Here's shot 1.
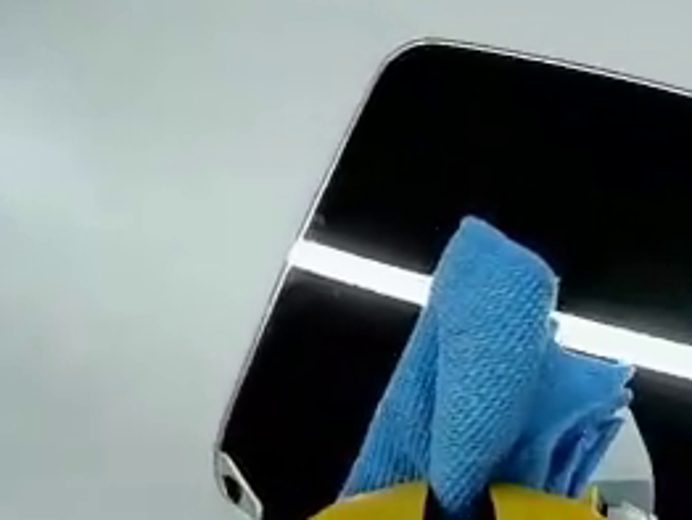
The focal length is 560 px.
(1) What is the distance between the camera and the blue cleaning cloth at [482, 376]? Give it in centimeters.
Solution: approximately 9.9 cm
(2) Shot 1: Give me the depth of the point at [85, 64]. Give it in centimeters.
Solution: approximately 26.4 cm
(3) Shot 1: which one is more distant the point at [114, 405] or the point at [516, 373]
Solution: the point at [114, 405]
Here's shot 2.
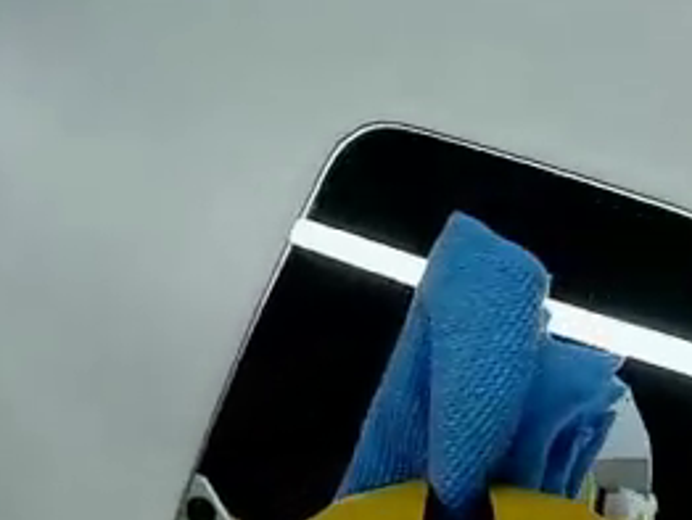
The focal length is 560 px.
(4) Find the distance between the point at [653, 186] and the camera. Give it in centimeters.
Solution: approximately 14.3 cm
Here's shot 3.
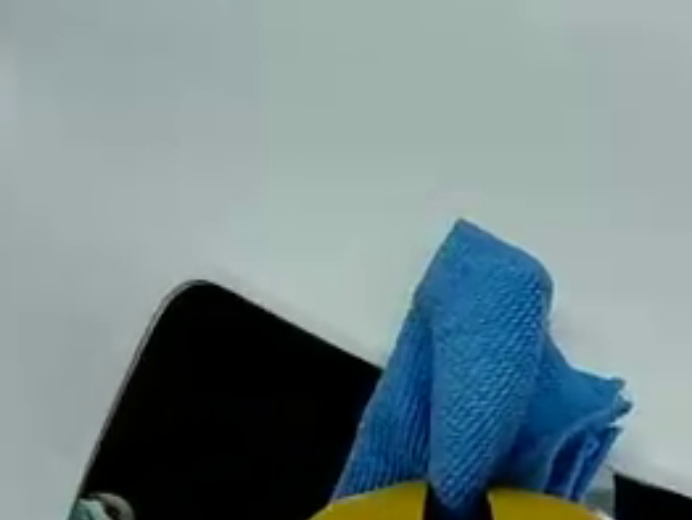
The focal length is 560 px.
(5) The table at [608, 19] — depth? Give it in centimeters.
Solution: approximately 15.9 cm
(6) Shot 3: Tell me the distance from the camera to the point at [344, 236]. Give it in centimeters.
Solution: approximately 15.9 cm
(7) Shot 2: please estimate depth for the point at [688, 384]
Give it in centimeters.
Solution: approximately 12.2 cm
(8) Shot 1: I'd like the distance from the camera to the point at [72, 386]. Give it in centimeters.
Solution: approximately 19.4 cm
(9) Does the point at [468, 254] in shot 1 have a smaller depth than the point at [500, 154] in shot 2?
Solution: yes
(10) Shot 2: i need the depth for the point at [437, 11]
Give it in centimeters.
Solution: approximately 19.0 cm
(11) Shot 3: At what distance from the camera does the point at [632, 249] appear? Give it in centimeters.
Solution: approximately 13.3 cm
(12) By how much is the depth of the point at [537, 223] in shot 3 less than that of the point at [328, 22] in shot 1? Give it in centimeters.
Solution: 6.3 cm
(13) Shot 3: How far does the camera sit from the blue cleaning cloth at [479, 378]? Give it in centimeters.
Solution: approximately 10.3 cm
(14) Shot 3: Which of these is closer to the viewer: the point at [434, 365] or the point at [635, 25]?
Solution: the point at [434, 365]
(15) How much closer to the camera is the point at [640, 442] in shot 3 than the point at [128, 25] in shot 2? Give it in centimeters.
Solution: 14.2 cm
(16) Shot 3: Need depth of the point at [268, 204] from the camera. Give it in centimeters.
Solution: approximately 17.2 cm
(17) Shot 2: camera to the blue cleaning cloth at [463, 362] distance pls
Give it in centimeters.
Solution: approximately 10.6 cm
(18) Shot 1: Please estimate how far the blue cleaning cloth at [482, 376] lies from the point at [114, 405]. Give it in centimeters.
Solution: approximately 14.1 cm
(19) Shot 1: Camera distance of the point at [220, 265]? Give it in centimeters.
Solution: approximately 18.5 cm
